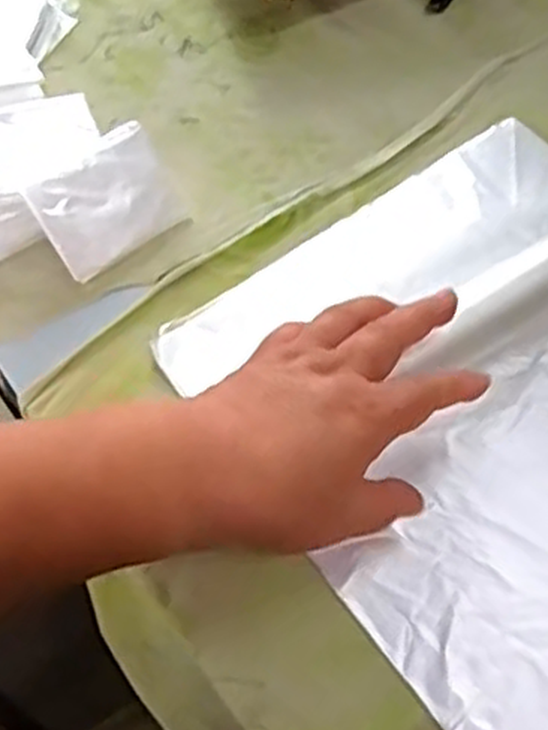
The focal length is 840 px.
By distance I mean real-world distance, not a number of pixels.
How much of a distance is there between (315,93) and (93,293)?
22.1cm

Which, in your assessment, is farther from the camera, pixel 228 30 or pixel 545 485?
pixel 228 30

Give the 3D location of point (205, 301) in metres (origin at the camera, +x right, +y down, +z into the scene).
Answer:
(-0.041, -0.039, 0.515)

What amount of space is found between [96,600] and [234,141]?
309mm

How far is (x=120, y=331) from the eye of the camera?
50.7 cm

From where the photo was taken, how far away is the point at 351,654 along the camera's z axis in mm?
418

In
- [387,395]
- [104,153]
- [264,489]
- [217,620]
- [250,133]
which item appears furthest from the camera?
[250,133]

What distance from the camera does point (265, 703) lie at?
411mm

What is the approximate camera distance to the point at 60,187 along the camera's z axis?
1.657ft

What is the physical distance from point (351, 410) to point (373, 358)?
40mm

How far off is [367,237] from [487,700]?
10.88 inches

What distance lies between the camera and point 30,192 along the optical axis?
19.68 inches

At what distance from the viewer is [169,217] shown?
539 mm

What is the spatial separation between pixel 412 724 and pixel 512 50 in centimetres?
47.2

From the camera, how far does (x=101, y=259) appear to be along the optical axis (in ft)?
1.712

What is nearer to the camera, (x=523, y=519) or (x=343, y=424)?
(x=343, y=424)

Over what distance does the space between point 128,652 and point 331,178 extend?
12.52 inches

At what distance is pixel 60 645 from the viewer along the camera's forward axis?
0.993 meters

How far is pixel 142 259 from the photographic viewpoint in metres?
0.531

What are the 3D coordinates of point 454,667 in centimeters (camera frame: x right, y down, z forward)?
(8.8, 14.6, 41.6)

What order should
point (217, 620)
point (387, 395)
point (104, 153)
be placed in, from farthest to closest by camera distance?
point (104, 153), point (217, 620), point (387, 395)

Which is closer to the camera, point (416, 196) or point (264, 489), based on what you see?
point (264, 489)

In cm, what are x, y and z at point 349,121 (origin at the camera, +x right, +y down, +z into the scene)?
(5.3, -17.1, 58.1)
